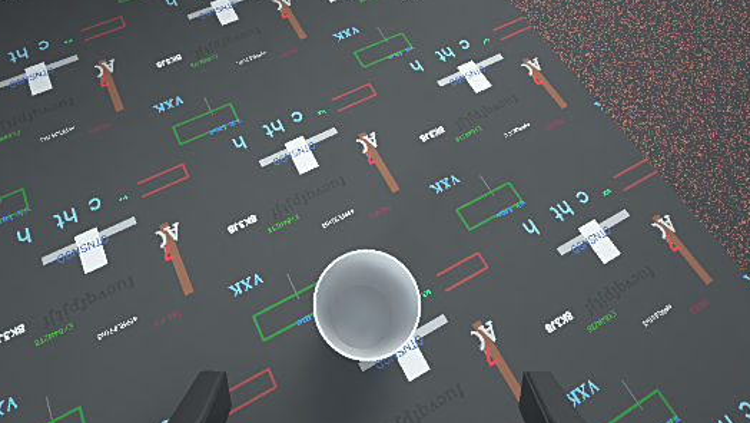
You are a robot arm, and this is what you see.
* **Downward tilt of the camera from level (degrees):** 71
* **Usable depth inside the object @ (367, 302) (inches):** 3.8
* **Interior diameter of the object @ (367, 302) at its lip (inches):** 2.7
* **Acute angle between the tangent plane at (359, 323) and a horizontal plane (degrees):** 0
